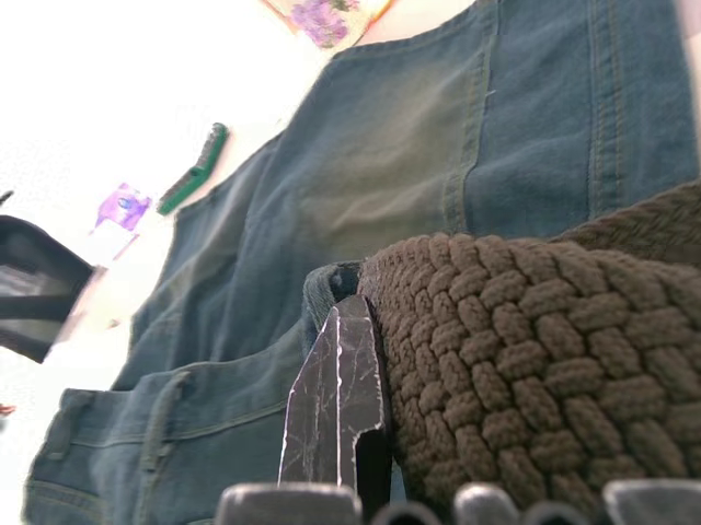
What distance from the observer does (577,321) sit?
0.062m

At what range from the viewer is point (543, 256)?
6.4cm

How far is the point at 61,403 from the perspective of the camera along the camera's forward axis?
14.23 inches

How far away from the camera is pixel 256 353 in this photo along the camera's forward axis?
233mm

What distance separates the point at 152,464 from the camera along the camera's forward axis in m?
0.222

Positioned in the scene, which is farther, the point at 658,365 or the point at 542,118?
the point at 542,118

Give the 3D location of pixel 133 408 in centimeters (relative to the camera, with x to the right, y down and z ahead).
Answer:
(-14.1, 9.7, 27.7)

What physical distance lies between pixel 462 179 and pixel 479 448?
168 millimetres

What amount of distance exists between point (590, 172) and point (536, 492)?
0.461 ft

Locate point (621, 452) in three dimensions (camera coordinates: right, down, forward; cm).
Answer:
(3.6, 2.5, 5.6)

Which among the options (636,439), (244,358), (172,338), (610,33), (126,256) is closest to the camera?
(636,439)

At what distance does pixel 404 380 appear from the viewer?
6.6 cm

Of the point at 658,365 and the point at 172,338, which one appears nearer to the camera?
the point at 658,365

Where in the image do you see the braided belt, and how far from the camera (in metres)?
[515,362], 0.062 metres

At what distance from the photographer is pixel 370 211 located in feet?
0.806

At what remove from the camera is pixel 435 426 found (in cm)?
6.0

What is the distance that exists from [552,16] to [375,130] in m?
0.119

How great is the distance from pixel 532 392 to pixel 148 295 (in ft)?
1.761
